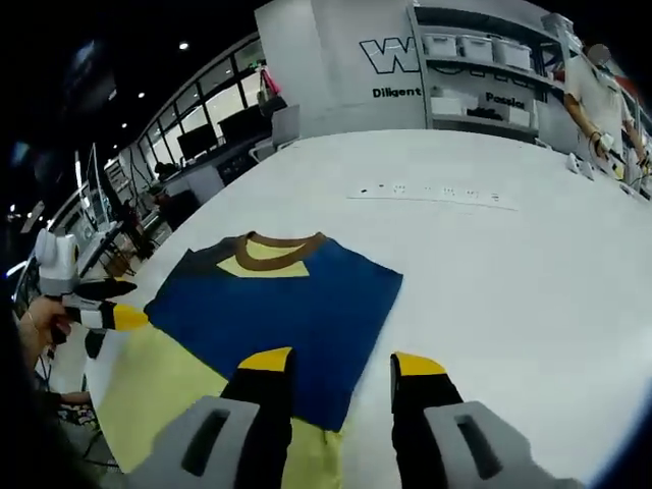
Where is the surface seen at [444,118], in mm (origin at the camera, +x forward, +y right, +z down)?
(1366, 888, -1141)

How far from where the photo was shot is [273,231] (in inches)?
12.59

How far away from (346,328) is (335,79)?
2.55 m

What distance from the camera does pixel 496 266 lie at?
0.604 ft

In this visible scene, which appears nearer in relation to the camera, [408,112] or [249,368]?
[249,368]

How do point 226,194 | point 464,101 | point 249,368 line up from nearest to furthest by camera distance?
1. point 249,368
2. point 226,194
3. point 464,101

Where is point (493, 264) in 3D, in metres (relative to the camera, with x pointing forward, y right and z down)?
(0.187, 0.167, 0.010)

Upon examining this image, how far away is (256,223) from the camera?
13.93 inches

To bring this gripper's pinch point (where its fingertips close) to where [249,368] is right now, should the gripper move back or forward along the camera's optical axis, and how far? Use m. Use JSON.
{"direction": "back", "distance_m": 0.050}

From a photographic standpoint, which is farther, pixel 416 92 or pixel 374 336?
pixel 416 92

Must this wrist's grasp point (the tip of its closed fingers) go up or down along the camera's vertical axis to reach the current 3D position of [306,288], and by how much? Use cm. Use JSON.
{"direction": "up", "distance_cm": 2.2}

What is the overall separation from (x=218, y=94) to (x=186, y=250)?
409.8cm

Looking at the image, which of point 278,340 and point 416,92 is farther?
point 416,92

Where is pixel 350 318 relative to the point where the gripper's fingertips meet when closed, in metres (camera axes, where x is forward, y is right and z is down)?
(0.051, 0.000, -0.001)

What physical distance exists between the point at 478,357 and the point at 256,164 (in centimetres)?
242.2

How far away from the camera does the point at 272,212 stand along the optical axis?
374 millimetres

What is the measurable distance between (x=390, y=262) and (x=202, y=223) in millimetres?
435

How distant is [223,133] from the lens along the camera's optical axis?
9.487 feet

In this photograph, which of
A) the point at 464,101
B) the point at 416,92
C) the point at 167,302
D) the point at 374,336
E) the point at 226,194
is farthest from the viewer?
the point at 416,92

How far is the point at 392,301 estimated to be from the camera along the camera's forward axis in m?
0.18

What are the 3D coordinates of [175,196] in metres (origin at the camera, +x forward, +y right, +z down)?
(1.916, -1.899, -0.694)

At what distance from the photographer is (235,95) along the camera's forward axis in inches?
101.58

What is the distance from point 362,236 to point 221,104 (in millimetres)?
4225

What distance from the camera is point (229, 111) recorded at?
9.227ft

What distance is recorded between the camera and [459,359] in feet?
0.43

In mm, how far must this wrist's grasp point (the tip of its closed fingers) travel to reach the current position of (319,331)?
54

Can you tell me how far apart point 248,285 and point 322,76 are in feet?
8.09
